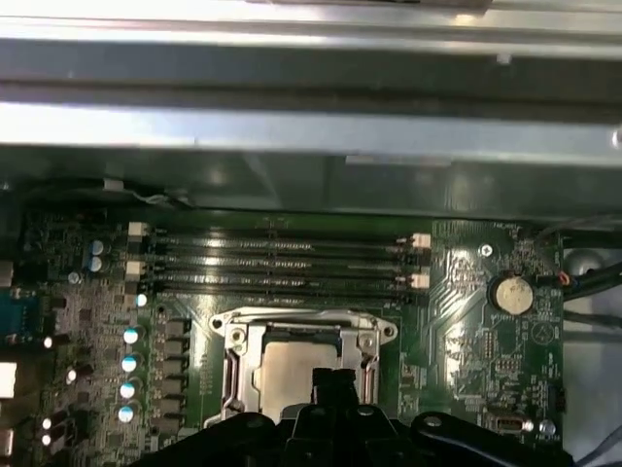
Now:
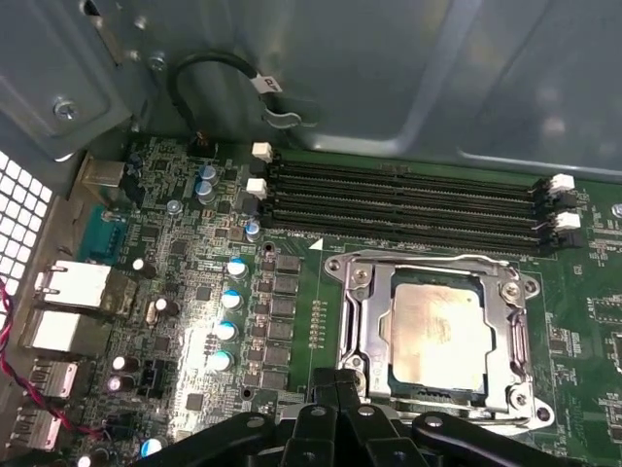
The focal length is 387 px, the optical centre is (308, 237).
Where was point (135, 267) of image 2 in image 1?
[46, 345]
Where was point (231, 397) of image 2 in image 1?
[142, 434]
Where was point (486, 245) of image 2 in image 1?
[353, 294]
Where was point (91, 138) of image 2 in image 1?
out of view
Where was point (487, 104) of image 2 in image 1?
[329, 194]
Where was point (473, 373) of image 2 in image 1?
hidden
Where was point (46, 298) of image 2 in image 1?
out of view
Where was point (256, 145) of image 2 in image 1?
[131, 225]
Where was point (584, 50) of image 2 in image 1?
[388, 181]
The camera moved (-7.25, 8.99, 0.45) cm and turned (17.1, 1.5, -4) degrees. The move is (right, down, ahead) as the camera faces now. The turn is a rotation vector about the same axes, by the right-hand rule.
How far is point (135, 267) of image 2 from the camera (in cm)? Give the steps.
Match in image 1: (46, 345)
Lens distortion: small
Corrected for the turn = (46, 345) rotated by (-17.1, -1.5, 4) degrees = (-19, 466)
Parallax in y = 466 − 267 = 199 px
Pixels from centre = 466 − 237 = 229 px
Depth = (focal length × move down − pixels from centre × move ahead) ÷ parallax = (387 × 8.99 − 229 × 0.45) ÷ 199 = (3479.13 − 103.05) ÷ 199 = 3376.08 ÷ 199 = 17.0 cm
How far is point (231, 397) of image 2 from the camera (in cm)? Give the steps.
Match in image 1: (142, 434)
Lens distortion: small
Corrected for the turn = (142, 434) rotated by (-17.1, -1.5, 4) degrees = (67, 599)
Parallax in y = 599 − 397 = 202 px
Pixels from centre = 599 − 237 = 362 px
Depth = (focal length × move down − pixels from centre × move ahead) ÷ parallax = (387 × 8.99 − 362 × 0.45) ÷ 202 = (3479.13 − 162.9) ÷ 202 = 3316.23 ÷ 202 = 16.4 cm
